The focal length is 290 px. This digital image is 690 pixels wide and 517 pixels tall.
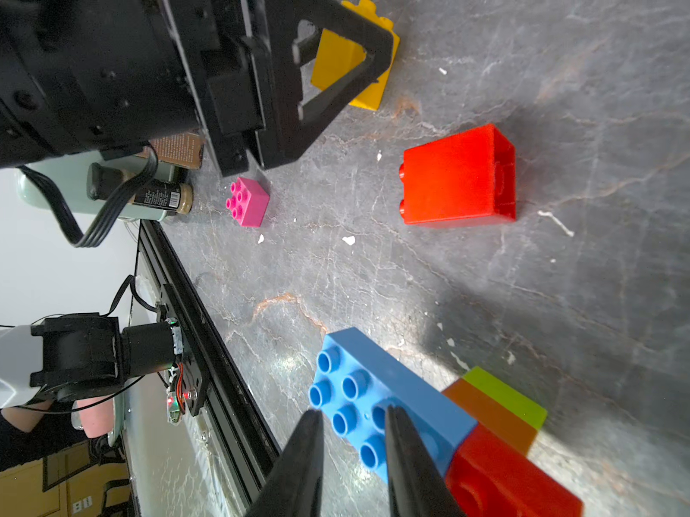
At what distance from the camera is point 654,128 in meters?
0.096

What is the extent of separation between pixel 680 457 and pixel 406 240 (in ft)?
0.415

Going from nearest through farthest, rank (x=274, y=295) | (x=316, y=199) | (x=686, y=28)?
1. (x=686, y=28)
2. (x=316, y=199)
3. (x=274, y=295)

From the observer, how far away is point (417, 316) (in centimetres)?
16.1

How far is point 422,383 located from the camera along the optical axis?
108 mm

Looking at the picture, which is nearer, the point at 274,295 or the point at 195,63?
the point at 195,63

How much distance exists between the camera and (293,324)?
24.4cm

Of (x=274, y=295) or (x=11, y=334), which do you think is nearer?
(x=274, y=295)

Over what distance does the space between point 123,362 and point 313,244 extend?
31.0 cm

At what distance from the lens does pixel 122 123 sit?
0.118 metres

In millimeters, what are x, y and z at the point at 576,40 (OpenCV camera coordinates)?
(91, -80, 110)

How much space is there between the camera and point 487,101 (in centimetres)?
13.4

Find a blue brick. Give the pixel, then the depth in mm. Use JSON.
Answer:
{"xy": [414, 398], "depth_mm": 100}

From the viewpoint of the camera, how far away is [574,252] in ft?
0.366

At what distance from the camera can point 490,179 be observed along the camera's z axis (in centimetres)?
10.4

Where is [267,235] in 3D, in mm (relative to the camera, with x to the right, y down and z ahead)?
(-71, -20, 271)

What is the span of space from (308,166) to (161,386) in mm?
491

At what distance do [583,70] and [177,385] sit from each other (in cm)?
47.5
